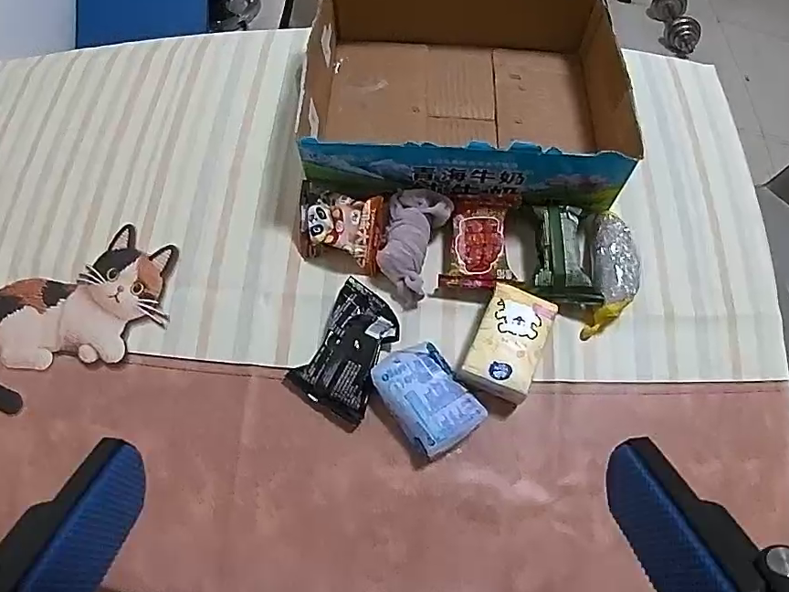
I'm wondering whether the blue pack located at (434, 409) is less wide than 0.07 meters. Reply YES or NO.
YES
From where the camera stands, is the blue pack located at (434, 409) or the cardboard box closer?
blue pack
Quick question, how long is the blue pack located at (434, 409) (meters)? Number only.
0.089
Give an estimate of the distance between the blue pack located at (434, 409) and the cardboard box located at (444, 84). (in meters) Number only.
0.362
